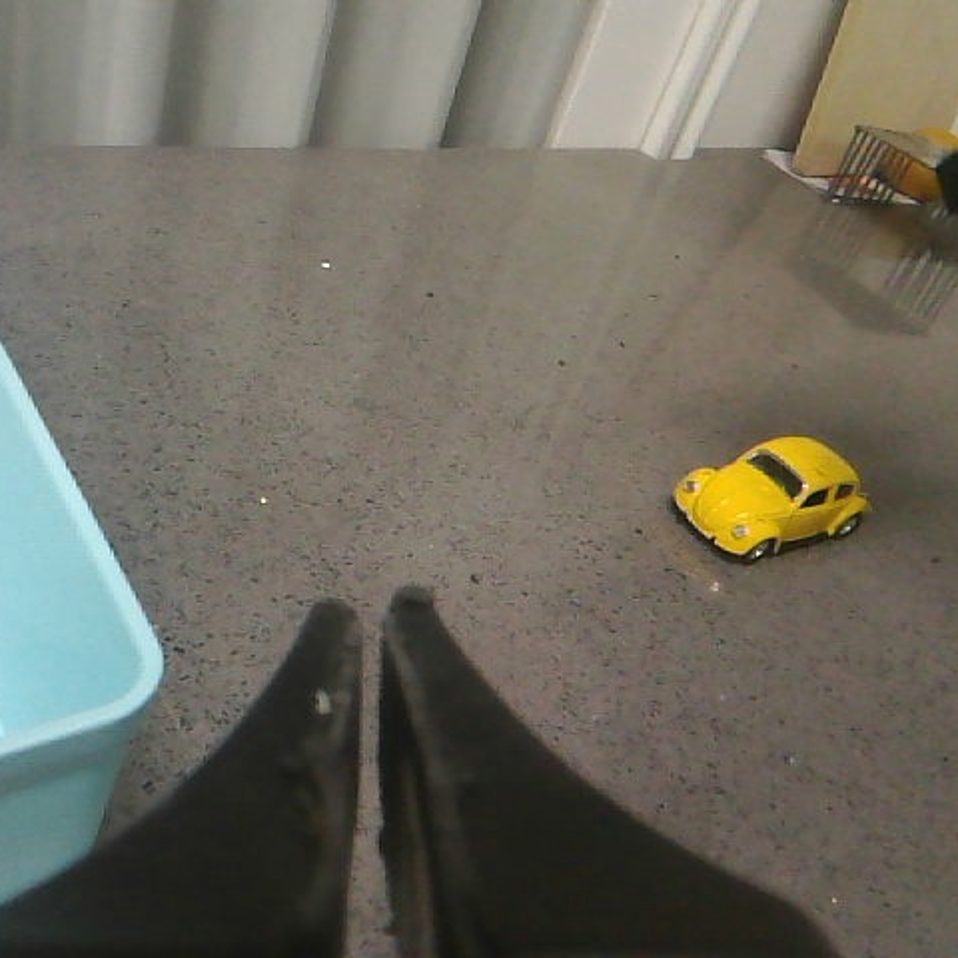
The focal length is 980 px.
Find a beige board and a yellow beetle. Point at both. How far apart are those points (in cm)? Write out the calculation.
Beige board: at (903, 54), depth ≈ 92.1 cm
Yellow beetle: at (789, 489), depth ≈ 44.8 cm
Offset across the image ≈ 48.6 cm
Depth offset = 92.1 - 44.8 = 47.3 cm
Total distance = √(offset across the image² + depth offset²) = √(48.6² + 47.3²) = 67.8 cm
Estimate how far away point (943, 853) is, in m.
0.351
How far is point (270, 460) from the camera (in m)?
0.420
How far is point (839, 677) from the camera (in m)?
0.412
